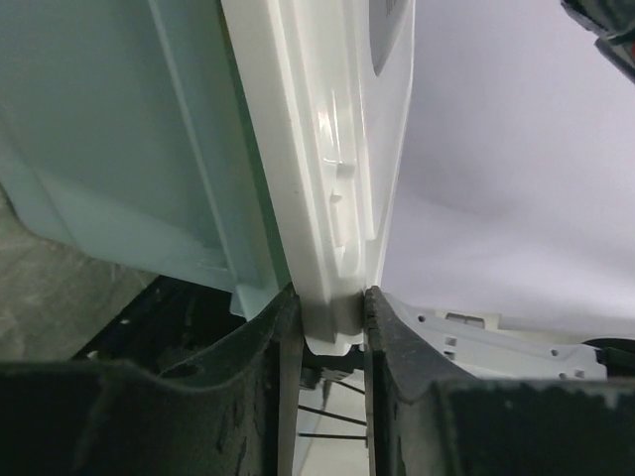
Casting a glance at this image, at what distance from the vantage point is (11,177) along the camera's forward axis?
0.20 meters

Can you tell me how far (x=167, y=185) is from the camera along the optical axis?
16.3 centimetres

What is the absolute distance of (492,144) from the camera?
0.51 meters

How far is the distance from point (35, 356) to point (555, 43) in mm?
520

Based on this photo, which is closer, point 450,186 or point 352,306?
point 352,306

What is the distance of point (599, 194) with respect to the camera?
0.50 metres

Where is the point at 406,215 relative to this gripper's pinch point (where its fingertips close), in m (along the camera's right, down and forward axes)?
(0.120, -0.050, 0.452)

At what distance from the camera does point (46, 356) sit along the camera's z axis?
25.0 centimetres

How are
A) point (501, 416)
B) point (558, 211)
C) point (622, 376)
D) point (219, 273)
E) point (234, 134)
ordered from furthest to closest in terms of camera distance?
point (558, 211), point (622, 376), point (219, 273), point (234, 134), point (501, 416)

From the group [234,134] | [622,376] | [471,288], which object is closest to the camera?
[234,134]

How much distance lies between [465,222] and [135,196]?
48.8 cm

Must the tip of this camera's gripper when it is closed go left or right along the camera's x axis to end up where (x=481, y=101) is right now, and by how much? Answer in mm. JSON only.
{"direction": "right", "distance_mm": 186}

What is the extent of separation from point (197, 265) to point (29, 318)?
0.11 metres

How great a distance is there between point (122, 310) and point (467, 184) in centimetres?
42.7

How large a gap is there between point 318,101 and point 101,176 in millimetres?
103

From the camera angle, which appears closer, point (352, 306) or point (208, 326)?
point (352, 306)

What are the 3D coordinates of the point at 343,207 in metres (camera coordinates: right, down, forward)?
(0.009, -0.010, 0.136)

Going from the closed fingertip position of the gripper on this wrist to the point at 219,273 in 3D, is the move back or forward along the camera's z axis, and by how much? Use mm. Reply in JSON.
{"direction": "forward", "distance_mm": 39}

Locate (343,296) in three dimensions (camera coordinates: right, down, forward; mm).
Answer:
(9, 19, 143)

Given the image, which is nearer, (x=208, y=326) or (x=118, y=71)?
(x=118, y=71)

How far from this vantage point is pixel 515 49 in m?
0.45

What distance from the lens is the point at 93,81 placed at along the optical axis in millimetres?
142

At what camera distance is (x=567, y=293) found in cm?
59.1

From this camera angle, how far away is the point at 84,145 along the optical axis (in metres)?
0.17

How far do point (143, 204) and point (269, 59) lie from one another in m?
0.10

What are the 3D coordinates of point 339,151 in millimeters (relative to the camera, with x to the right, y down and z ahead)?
(7, -27, 134)

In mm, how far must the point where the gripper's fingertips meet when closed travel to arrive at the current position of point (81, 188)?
116
